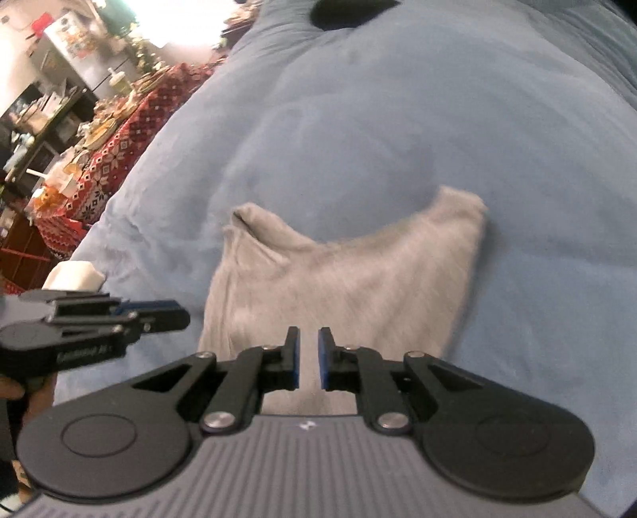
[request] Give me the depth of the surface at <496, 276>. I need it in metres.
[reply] 0.202 m
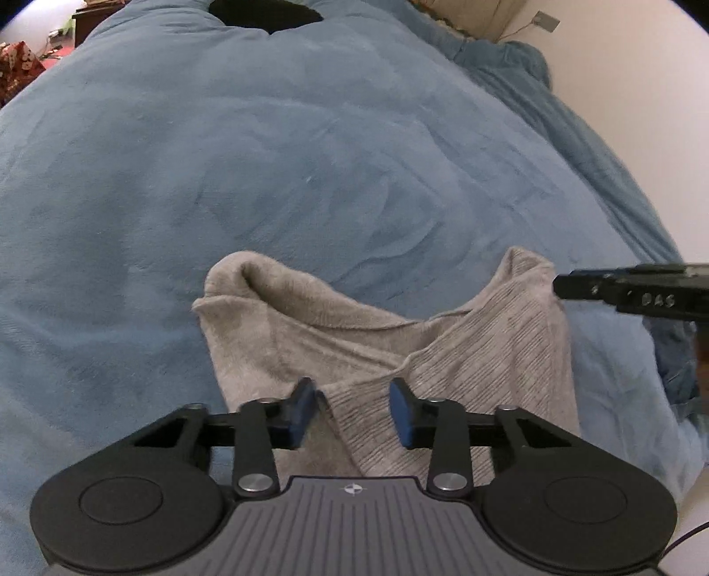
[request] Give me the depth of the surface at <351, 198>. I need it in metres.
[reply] 0.251 m
